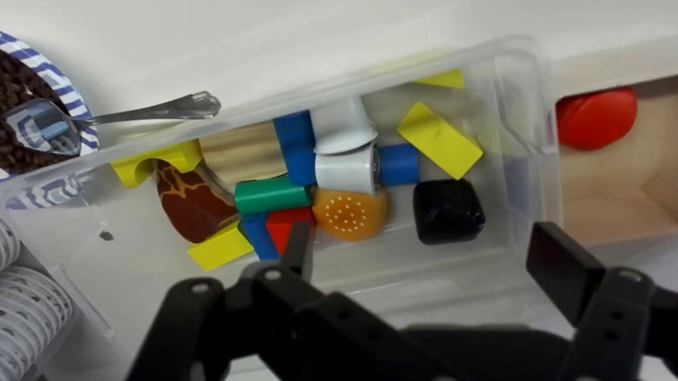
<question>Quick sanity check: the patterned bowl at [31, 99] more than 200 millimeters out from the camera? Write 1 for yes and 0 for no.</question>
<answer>1</answer>
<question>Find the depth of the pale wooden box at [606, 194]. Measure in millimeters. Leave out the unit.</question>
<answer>350</answer>
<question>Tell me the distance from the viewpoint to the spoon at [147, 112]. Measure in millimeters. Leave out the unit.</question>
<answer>290</answer>
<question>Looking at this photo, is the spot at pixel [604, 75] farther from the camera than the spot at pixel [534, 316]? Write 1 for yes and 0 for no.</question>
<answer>0</answer>
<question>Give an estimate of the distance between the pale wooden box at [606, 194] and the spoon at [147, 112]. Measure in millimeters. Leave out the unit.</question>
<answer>378</answer>
